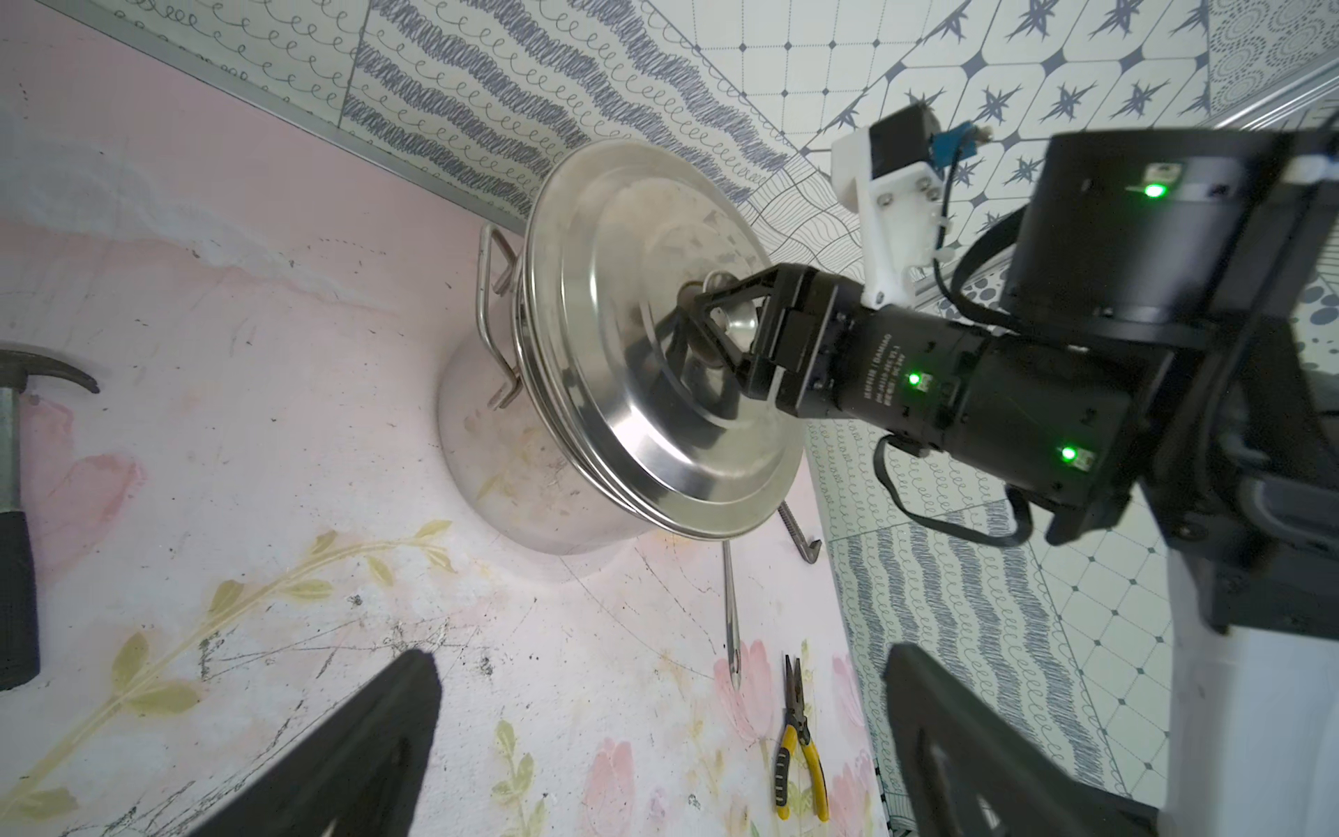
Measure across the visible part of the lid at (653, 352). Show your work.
Real size: about 24.5 cm
Edge pixels: (610, 140), (691, 537)
Size in the image = sqrt((691 - 610)^2 + (537 - 140)^2) = 405 px
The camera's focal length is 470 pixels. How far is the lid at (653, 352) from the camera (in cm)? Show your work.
Distance = focal length * real size / size in the image = 470 * 24.5 / 405 = 28.4 cm
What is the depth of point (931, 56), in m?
0.478
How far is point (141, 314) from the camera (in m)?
0.315
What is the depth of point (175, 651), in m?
0.273
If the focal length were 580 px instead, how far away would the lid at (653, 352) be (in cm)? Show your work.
Distance = focal length * real size / size in the image = 580 * 24.5 / 405 = 35.1 cm
